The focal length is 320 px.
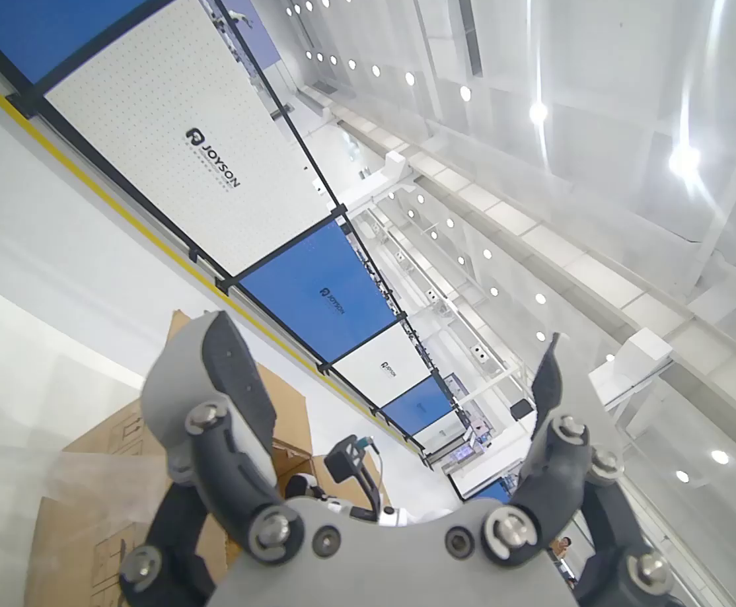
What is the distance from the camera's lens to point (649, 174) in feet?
13.287

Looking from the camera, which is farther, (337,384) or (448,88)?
(448,88)

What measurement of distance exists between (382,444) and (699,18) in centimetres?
598.9

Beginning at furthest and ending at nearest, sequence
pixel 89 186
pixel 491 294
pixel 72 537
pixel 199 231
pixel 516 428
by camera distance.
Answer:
pixel 491 294 > pixel 516 428 > pixel 199 231 > pixel 89 186 > pixel 72 537

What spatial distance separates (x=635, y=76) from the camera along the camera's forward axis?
11.468 feet

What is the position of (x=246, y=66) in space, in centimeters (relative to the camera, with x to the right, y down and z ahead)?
(-69.9, -135.8, 186.3)

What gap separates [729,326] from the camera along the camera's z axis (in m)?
3.672

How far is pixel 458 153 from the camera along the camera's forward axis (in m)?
7.245

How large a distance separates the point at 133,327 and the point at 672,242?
6.354 m

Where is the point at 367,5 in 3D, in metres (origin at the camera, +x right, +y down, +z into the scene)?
(-0.059, -6.196, 6.539)

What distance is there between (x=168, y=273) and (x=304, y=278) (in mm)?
1068

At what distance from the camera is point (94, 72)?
1645 millimetres

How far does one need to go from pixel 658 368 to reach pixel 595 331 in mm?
1350

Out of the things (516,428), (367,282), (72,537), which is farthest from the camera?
(516,428)

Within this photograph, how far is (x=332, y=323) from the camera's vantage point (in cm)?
330.0

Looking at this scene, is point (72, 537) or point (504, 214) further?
point (504, 214)

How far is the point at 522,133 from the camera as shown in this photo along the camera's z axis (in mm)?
5578

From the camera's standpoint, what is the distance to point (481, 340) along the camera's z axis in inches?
303.04

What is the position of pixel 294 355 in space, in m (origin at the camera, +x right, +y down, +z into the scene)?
(-0.725, 0.518, 3.161)

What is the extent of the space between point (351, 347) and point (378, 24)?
23.027ft

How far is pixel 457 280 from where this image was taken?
833.7cm

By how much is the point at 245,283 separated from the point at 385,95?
292.86 inches

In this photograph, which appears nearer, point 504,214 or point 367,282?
point 367,282
